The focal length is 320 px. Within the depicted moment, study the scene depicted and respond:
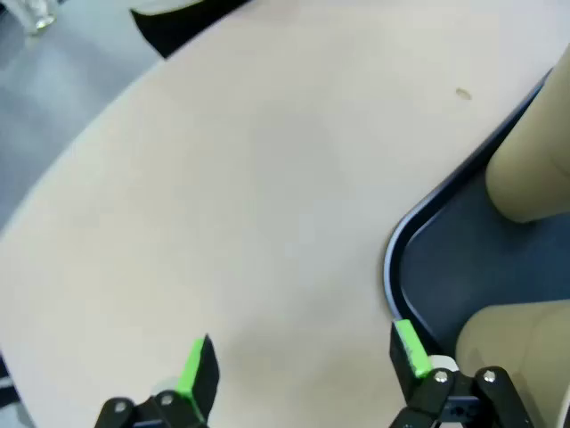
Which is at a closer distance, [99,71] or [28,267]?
[28,267]

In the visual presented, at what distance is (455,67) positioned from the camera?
25.2cm

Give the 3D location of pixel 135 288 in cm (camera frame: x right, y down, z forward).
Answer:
(-13.3, 6.2, 26.8)

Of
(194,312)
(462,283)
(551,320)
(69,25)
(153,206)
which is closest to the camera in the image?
(551,320)

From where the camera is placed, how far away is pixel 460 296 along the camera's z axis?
21.7 centimetres

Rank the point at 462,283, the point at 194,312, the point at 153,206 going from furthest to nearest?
the point at 153,206
the point at 194,312
the point at 462,283

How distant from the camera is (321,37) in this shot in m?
0.28

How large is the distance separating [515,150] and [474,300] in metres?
0.12

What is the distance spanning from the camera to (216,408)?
236mm

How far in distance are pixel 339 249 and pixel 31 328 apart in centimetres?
36.0

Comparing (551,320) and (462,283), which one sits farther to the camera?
(462,283)

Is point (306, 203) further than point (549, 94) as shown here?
Yes

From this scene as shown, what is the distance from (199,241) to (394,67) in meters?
0.23

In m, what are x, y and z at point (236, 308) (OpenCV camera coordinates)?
(-0.038, 0.071, 0.249)

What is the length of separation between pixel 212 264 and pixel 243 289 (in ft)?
0.11

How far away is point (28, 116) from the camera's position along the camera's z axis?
1.48 meters

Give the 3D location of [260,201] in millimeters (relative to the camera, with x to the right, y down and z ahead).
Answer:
(-19, -15, 262)

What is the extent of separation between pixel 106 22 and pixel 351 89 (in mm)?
1948

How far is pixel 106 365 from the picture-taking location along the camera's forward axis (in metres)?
0.26

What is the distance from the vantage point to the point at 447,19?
0.26m

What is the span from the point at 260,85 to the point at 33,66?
2.16 m

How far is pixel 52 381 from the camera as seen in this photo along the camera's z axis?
269 mm

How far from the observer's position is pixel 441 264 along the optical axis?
22.5 centimetres
